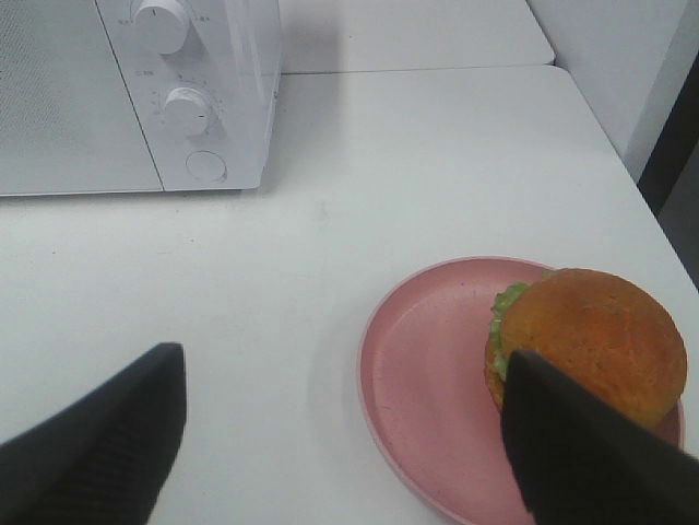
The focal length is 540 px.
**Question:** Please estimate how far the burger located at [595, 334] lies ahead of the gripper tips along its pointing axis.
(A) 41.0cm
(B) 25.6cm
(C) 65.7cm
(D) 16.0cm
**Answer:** (D)

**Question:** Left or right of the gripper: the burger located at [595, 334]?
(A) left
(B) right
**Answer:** (B)

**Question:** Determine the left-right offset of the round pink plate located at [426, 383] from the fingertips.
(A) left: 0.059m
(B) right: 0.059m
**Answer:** (B)

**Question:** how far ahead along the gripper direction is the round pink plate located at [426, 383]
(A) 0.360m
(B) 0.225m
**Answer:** (B)

